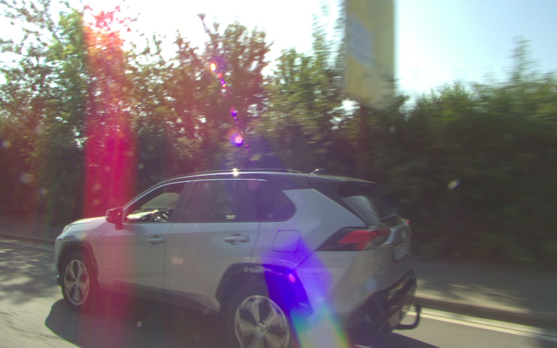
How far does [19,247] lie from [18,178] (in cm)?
858

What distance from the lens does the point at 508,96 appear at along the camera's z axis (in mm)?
7652

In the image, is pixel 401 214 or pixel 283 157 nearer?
pixel 401 214

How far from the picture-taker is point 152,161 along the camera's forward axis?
11288 millimetres

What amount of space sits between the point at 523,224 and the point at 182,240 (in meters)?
6.16

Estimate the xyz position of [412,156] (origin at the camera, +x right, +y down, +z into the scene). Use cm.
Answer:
(284, -36, 772)

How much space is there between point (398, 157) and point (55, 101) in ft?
37.7

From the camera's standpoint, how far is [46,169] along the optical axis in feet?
43.1

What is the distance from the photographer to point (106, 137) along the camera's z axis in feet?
38.5

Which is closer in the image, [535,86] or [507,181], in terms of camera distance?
[507,181]

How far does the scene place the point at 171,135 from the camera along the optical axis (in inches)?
487

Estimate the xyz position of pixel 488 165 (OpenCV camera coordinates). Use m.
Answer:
(3.89, -0.15, 6.84)

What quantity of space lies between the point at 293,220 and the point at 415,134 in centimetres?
547

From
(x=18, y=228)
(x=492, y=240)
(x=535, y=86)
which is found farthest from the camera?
(x=18, y=228)

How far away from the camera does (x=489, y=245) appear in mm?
6786

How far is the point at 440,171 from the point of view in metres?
7.13

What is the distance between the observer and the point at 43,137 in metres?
13.1

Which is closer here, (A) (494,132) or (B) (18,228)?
(A) (494,132)

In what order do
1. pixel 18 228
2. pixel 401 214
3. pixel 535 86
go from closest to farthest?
pixel 401 214
pixel 535 86
pixel 18 228

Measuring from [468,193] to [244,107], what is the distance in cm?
813

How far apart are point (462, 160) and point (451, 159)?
19cm

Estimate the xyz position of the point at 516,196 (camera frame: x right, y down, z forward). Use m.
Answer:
(4.34, 0.39, 6.73)

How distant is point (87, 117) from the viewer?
11.8 m
